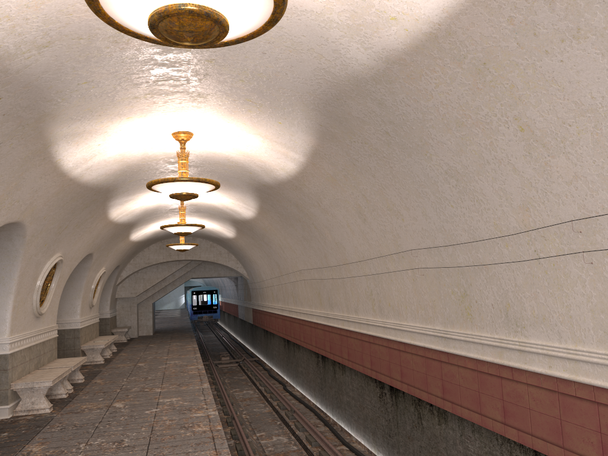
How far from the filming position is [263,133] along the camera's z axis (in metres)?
6.99

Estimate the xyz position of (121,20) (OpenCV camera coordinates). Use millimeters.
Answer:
(-947, -1077, 2732)

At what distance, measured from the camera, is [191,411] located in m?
7.94

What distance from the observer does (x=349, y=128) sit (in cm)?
567

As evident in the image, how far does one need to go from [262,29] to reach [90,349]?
518 inches

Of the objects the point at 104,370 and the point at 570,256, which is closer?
the point at 570,256

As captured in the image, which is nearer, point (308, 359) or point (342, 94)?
point (342, 94)

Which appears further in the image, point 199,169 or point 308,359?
point 308,359

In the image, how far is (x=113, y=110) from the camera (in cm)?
596

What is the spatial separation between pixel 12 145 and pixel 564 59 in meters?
5.05

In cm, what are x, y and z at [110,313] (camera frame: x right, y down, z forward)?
(-739, 328, 2014)

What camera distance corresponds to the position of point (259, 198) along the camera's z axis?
10633 millimetres

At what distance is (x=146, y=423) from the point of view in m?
7.39

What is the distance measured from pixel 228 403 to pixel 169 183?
6963 millimetres

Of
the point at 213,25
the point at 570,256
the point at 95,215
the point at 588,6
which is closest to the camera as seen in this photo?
the point at 213,25

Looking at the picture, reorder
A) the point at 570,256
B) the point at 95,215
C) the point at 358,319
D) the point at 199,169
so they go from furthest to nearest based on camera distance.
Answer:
the point at 95,215 → the point at 199,169 → the point at 358,319 → the point at 570,256

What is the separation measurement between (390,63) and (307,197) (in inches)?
180

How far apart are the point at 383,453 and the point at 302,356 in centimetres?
561

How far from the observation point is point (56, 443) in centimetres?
658

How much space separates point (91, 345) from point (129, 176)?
6925 mm

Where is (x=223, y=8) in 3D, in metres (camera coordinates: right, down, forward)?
(-0.39, -1.06, 2.54)

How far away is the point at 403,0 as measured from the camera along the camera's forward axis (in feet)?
11.5

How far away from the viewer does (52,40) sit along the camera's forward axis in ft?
13.4
